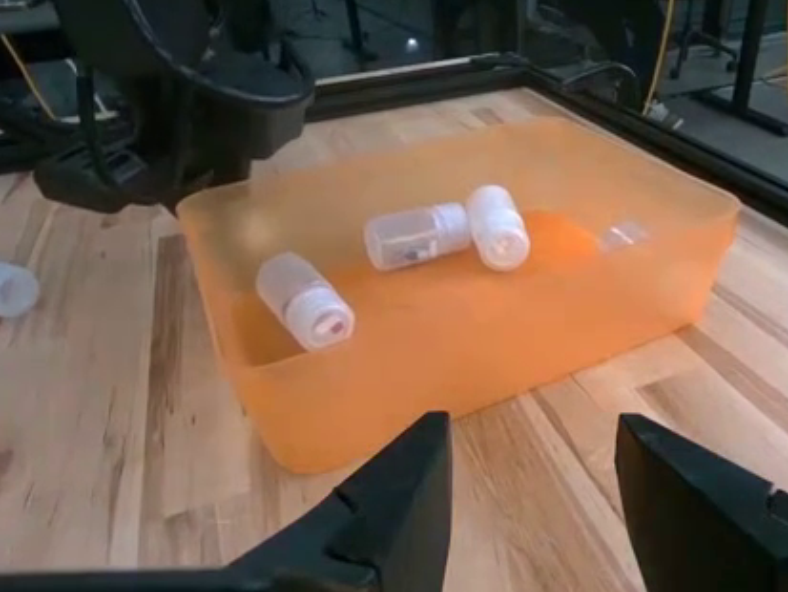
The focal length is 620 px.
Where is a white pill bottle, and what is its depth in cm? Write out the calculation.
Position in the image: (497, 222)
Opposite edges: (484, 188), (511, 270)
Size in the image = √((511 - 484)² + (270 - 188)²) = 86 px
Physical size ≈ 5.4 cm
Distance from the camera = focal length × physical size / size in the image = 620 × 5.4 / 86 = 38.9 cm
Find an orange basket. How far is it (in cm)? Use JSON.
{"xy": [470, 331], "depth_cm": 24.8}
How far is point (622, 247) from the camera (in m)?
0.262
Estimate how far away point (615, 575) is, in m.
0.217
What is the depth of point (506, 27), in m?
2.956
